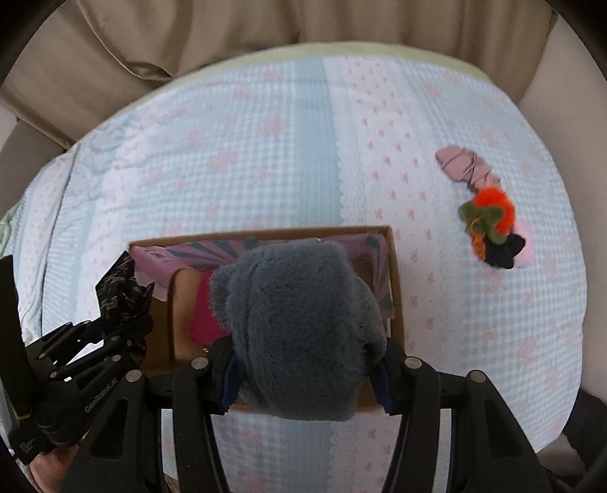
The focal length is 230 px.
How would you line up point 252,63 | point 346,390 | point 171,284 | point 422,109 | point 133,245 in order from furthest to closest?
point 252,63
point 422,109
point 171,284
point 133,245
point 346,390

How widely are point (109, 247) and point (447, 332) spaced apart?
2.005ft

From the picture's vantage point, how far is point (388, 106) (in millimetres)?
348

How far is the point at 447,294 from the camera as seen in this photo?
26.3cm

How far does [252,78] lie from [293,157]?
0.291 metres

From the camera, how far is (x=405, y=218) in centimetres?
29.5

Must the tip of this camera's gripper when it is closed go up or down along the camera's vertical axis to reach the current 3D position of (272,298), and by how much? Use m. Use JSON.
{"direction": "up", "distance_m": 0.021}

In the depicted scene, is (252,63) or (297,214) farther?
(252,63)

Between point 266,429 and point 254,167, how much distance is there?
15.01 inches

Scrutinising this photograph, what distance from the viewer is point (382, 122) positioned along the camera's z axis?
1.110ft

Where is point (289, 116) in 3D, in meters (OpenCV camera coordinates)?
(-0.028, -0.253, 0.364)

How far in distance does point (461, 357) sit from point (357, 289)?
0.870 ft

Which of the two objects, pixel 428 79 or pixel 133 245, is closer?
pixel 133 245

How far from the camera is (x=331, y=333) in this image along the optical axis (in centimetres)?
8.1

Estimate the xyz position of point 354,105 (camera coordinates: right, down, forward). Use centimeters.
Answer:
(9.1, -28.0, 35.5)

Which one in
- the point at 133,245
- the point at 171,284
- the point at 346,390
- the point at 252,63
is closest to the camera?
the point at 346,390

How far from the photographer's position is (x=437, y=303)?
0.263 metres

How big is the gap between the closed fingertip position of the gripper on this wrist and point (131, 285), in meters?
0.203

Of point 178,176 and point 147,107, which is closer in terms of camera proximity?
point 178,176

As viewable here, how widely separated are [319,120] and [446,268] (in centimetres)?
31.2

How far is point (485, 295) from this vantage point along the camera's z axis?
0.251 m

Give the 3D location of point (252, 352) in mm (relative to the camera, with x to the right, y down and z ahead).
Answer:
(-21, 37, 84)

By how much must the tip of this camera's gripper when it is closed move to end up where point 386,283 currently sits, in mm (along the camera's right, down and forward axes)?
(74, -13, 77)

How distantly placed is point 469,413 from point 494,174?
1.376ft

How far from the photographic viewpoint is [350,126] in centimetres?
34.3

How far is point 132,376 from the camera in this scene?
6.1 cm

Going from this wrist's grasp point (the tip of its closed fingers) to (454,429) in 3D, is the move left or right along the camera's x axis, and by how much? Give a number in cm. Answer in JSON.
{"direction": "right", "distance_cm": 5.3}
